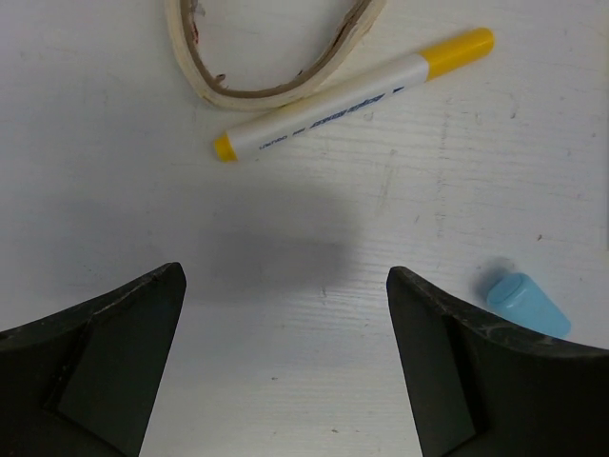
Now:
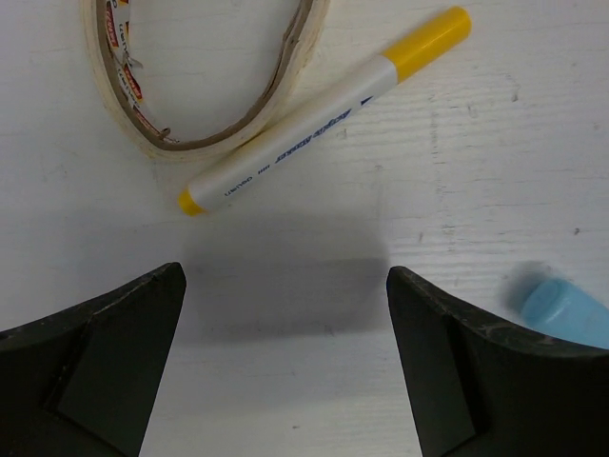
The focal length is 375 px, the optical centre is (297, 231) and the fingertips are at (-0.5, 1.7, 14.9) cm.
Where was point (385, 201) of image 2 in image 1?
[393, 182]
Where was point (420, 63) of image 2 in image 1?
[446, 68]
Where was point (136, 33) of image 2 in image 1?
out of view
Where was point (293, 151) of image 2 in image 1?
[327, 121]
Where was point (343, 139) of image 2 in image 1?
[369, 121]
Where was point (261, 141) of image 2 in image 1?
[301, 105]
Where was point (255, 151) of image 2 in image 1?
[295, 114]
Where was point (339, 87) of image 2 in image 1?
[378, 72]
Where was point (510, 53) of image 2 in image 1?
[516, 78]
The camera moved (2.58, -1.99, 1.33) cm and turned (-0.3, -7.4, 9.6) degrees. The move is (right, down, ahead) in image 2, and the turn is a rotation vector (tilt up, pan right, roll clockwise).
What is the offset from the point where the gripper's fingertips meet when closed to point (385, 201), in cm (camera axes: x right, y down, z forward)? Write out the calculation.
Same point in image 1: (393, 182)
Lens distortion: small
With the camera's turn undone = (393, 182) rotated by (0.3, 7.4, -9.6) degrees = (436, 158)
Parallax in x = 436 - 385 = 51 px
Pixels from centre = 436 - 297 = 139 px
Depth = (focal length · move right - pixels from centre · move ahead) / parallax = (375 · 2.58 - 139 · 1.33) / 51 = (967.5 - 184.87) / 51 = 782.63 / 51 = 15.3 cm
Right of the camera = (x - centre x) · depth / focal length = (385 - 297) · 15.3 / 375 = 3.6 cm
Down from the camera = (y - centre y) · depth / focal length = (201 - 231) · 15.3 / 375 = -1.2 cm
Offset = (right, down, depth) - fingertips = (3.6, -1.2, 15.3) - (-0.5, 1.7, 14.9) = (4.1, -2.9, 0.4) cm
Between the fingers? no
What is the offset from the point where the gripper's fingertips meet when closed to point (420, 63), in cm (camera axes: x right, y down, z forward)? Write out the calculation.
Same point in image 1: (446, 68)
Lens distortion: small
With the camera's turn undone = (446, 68) rotated by (0.3, 7.4, -9.6) degrees = (473, 28)
Parallax in x = 473 - 420 = 53 px
Pixels from centre = 473 - 297 = 176 px
Depth = (focal length · move right - pixels from centre · move ahead) / parallax = (375 · 2.58 - 176 · 1.33) / 53 = (967.5 - 234.08) / 53 = 733.42 / 53 = 13.8 cm
Right of the camera = (x - centre x) · depth / focal length = (420 - 297) · 13.8 / 375 = 4.5 cm
Down from the camera = (y - centre y) · depth / focal length = (63 - 231) · 13.8 / 375 = -6.2 cm
Offset = (right, down, depth) - fingertips = (4.5, -6.2, 13.8) - (-0.5, 1.7, 14.9) = (5.0, -7.9, -1.1) cm
Between the fingers? no
